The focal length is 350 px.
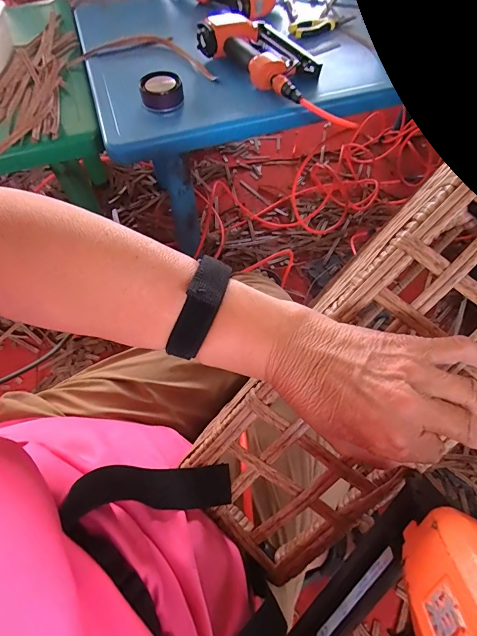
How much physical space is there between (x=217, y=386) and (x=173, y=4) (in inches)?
39.96

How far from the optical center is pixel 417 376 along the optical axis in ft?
0.662

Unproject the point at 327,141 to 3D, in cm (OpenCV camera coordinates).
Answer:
(32.7, -64.9, 128.3)

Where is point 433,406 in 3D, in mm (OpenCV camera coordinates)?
(111, 50, 199)

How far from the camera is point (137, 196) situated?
1.179 metres

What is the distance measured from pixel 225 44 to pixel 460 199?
650mm

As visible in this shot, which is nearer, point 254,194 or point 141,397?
point 141,397

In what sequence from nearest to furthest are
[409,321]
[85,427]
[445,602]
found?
[445,602] → [409,321] → [85,427]

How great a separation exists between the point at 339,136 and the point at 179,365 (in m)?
1.197

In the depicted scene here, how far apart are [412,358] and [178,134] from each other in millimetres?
562

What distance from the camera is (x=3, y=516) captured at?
15.5 centimetres

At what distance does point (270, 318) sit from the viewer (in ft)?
0.761

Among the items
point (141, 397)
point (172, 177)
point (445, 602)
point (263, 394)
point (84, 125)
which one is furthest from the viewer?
point (172, 177)

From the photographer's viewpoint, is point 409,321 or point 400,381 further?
point 409,321

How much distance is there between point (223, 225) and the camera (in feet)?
3.649

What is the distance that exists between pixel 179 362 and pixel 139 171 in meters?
0.992

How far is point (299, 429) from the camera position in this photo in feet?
0.905

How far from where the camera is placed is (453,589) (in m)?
0.150

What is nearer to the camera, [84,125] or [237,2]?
[84,125]

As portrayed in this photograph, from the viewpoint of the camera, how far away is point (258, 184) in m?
1.229

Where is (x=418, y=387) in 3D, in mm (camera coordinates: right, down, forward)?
(103, 40, 200)

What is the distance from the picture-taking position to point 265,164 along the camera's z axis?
1.273 metres

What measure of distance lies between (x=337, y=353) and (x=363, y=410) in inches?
1.47
